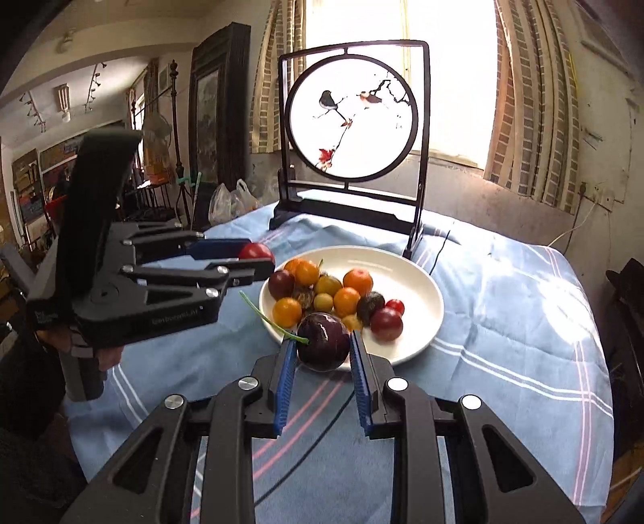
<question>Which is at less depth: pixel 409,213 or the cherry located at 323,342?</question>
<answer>The cherry located at 323,342.</answer>
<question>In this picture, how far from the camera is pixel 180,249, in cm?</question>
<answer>About 17.3 centimetres.</answer>
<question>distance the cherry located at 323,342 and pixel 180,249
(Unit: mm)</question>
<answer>About 138 millimetres.</answer>
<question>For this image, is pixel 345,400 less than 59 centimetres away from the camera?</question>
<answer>Yes.</answer>
